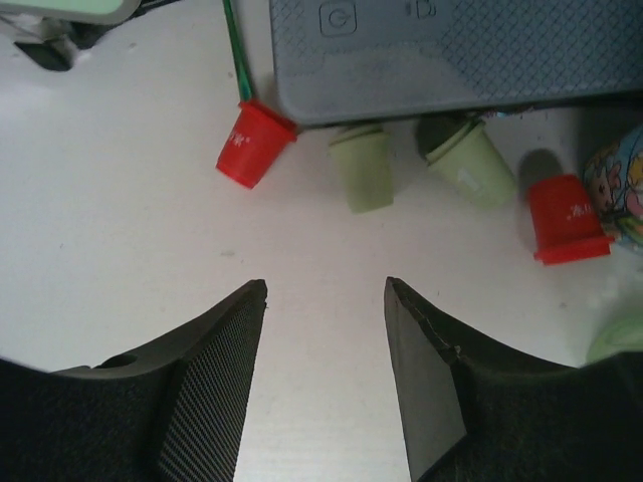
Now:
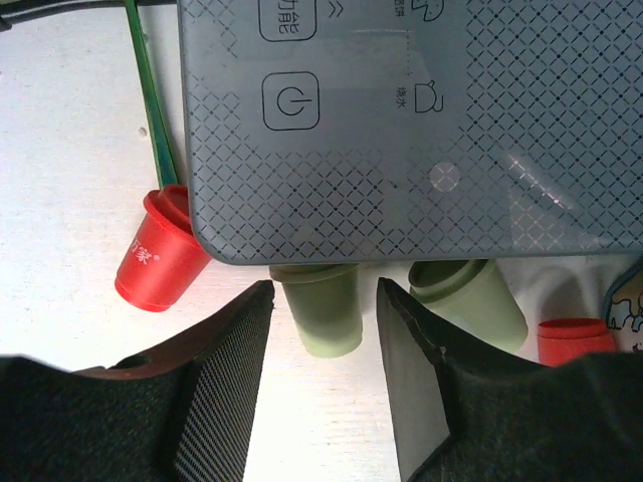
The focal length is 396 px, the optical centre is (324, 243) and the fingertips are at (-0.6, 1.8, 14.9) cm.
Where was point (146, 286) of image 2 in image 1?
[241, 164]
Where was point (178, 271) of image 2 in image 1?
[262, 151]
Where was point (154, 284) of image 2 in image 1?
[246, 163]
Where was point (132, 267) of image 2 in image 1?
[230, 150]
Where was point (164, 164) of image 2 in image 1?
[244, 89]
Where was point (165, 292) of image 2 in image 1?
[254, 171]
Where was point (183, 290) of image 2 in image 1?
[266, 170]
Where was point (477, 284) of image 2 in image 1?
[469, 141]
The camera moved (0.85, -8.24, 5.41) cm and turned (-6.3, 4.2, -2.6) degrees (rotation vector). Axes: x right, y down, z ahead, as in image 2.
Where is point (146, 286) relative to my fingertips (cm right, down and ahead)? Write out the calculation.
Same point in image 1: (241, 164)
Lens distortion: small
With the camera's turn undone = (241, 164) rotated by (6.3, -4.2, 2.6) degrees = (212, 111)
Shift in y = 111 - 286 = -175 px
Pixels from centre = 111 - 243 = -132 px
Depth = (focal length · move down - pixels from centre · move ahead) / shift = (396 · (-8.24) - (-132) · 5.41) / (-175) = (-3263.04 - (-714.12)) / (-175) = -2548.92 / (-175) = 14.6 cm
Right of the camera = (x - centre x) · depth / focal length = (146 - 324) · 14.6 / 396 = -6.6 cm
Down from the camera = (y - centre y) · depth / focal length = (286 - 243) · 14.6 / 396 = 1.6 cm
Offset = (right, down, depth) - fingertips = (-6.6, 1.6, 14.6) - (-0.6, 1.8, 14.9) = (-6.0, -0.2, -0.3) cm
If I closed now, would that point be between the fingertips? no
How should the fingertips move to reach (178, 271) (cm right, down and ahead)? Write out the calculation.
Same point in image 1: (262, 151)
Lens distortion: small
With the camera's turn undone = (262, 151) rotated by (6.3, -4.2, 2.6) degrees = (235, 98)
Shift in y = 98 - 271 = -173 px
Pixels from centre = 98 - 243 = -145 px
Depth = (focal length · move down - pixels from centre · move ahead) / shift = (396 · (-8.24) - (-145) · 5.41) / (-173) = (-3263.04 - (-784.45)) / (-173) = -2478.59 / (-173) = 14.3 cm
Right of the camera = (x - centre x) · depth / focal length = (178 - 324) · 14.3 / 396 = -5.3 cm
Down from the camera = (y - centre y) · depth / focal length = (271 - 243) · 14.3 / 396 = 1.0 cm
Offset = (right, down, depth) - fingertips = (-5.3, 1.0, 14.3) - (-0.6, 1.8, 14.9) = (-4.7, -0.8, -0.6) cm
If I closed now, would that point be between the fingertips? maybe
